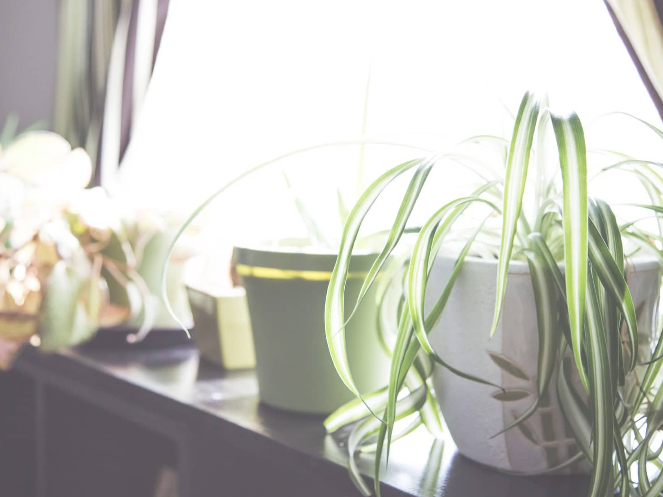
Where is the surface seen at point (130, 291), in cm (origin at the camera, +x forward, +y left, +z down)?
(91, 28, 6)

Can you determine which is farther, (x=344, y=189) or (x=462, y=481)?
(x=344, y=189)

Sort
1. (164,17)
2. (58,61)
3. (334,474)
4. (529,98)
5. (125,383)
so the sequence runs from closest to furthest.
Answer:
(529,98) → (334,474) → (125,383) → (164,17) → (58,61)

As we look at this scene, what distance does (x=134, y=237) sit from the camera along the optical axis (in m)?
0.93

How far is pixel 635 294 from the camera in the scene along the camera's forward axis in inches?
19.3

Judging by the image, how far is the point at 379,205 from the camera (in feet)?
3.33

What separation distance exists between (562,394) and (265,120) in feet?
3.21

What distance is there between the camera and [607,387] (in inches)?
16.2

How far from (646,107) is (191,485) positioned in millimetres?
694

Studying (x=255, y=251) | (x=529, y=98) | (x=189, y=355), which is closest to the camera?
(x=529, y=98)

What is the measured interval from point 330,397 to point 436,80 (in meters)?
0.56

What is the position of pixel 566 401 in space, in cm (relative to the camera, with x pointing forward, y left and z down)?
(48, -17, 11)

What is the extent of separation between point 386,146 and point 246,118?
51 cm

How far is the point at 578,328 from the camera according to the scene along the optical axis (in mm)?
395

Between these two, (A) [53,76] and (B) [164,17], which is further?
(A) [53,76]

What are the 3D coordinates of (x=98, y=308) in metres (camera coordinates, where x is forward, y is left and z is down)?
(0.88, 0.31, 0.08)

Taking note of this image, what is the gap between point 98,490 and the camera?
1.02 metres

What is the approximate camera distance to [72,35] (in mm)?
1665

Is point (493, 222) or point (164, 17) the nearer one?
point (493, 222)

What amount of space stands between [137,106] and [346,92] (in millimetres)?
514

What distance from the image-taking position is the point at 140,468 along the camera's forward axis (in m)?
1.10

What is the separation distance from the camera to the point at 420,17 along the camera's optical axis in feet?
3.27

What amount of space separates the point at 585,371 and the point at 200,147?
1.19 metres
